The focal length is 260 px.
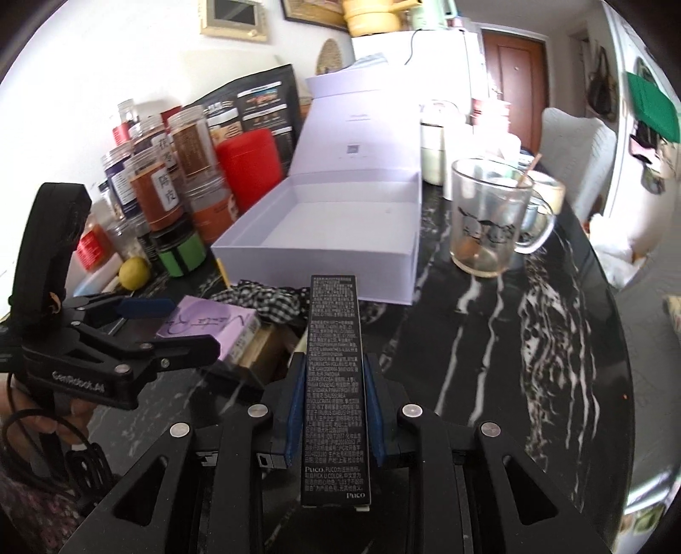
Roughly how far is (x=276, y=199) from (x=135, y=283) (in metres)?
0.269

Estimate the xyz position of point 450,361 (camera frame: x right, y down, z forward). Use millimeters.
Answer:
(93, 57, 191)

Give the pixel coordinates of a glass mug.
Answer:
[494,222]

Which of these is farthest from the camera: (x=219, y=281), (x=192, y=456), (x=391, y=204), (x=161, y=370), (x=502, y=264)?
(x=391, y=204)

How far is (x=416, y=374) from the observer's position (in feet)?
0.619

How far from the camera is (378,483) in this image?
0.438 feet

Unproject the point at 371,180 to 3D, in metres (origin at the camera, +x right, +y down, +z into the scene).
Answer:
(0.058, -0.174, 0.383)

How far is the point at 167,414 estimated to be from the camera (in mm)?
188

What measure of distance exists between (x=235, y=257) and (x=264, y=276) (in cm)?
3.9

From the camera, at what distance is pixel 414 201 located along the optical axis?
0.385m

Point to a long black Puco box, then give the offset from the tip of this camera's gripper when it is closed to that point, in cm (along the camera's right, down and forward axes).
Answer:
(334, 375), offset (-0.1, -0.1, -2.3)

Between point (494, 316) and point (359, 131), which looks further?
point (359, 131)

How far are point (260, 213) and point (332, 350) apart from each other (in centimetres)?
29.8

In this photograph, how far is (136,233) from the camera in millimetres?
325

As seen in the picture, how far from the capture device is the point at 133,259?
33.0 cm

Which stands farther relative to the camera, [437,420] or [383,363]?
[383,363]

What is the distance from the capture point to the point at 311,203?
440mm

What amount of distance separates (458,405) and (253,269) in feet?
0.778

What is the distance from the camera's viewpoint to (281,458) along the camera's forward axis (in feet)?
0.201
